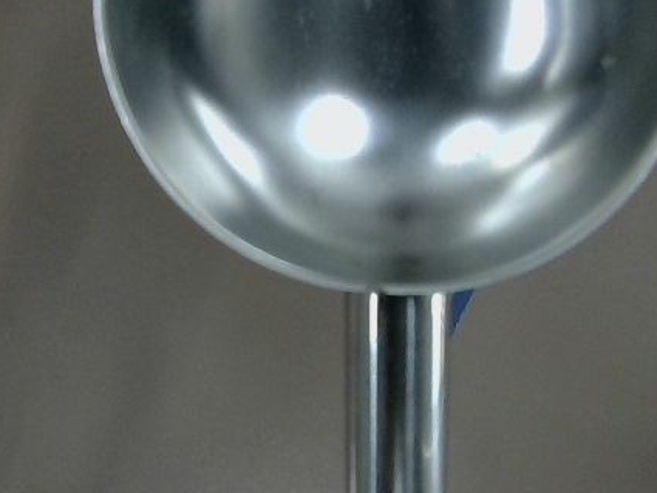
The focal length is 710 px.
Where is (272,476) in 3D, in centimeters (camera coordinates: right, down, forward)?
(-3.2, 13.4, 41.8)

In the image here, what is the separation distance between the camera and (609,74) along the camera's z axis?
132 mm

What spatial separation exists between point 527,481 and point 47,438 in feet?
0.913

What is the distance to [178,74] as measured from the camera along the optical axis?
0.431 feet

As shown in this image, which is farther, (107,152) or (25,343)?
(25,343)

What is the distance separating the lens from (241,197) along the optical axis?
0.425ft

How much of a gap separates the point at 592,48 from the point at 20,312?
1.112 feet

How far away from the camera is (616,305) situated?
395 millimetres

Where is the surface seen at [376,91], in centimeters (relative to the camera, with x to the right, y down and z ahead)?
(0.9, -2.9, 13.2)

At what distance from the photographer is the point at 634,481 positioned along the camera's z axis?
1.400 ft

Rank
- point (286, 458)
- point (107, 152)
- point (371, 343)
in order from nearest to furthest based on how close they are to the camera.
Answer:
point (371, 343)
point (107, 152)
point (286, 458)

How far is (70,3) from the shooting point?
0.342 metres

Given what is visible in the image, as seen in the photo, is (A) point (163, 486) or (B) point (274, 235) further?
(A) point (163, 486)

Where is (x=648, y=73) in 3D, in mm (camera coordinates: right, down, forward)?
(59, -32, 130)

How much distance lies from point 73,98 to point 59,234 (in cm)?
7.1

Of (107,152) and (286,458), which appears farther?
(286,458)

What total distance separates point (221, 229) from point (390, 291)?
0.104 ft

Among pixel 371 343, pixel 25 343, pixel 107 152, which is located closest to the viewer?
pixel 371 343

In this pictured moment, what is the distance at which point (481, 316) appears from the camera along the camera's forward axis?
0.394 metres

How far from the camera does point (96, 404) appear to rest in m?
0.401

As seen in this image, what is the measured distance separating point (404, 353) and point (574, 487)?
363mm

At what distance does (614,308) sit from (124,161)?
275 millimetres

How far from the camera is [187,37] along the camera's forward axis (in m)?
0.132
